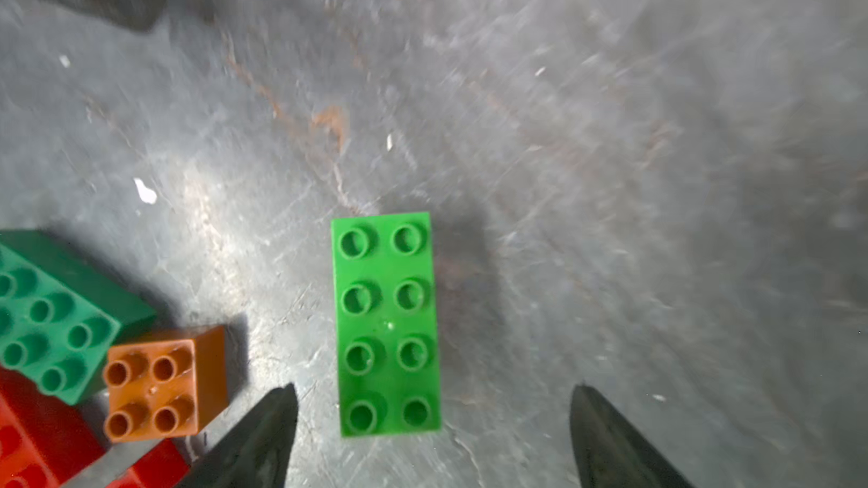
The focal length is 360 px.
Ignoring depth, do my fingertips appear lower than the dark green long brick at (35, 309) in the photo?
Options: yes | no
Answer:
yes
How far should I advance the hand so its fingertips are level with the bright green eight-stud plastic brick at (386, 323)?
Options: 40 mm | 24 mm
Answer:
24 mm
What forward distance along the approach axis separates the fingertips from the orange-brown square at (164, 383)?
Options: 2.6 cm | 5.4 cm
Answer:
2.6 cm
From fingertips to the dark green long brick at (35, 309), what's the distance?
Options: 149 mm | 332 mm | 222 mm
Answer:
149 mm
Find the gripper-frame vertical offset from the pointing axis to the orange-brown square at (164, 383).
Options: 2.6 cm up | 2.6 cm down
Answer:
2.6 cm down
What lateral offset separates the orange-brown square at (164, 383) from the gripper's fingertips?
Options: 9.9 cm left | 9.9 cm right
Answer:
9.9 cm left
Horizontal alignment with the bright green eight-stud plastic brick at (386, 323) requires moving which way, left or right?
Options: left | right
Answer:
left
